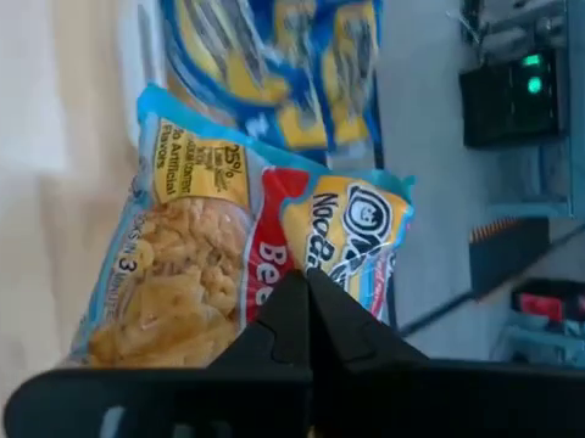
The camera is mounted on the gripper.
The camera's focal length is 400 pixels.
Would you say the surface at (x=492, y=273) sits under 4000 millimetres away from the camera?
yes
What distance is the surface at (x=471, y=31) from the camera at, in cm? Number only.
259.6
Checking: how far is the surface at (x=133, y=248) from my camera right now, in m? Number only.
0.116
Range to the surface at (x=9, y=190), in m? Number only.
0.238
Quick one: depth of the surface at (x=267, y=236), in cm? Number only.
11.8
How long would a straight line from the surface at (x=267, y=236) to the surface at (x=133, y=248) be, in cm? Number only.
4.1
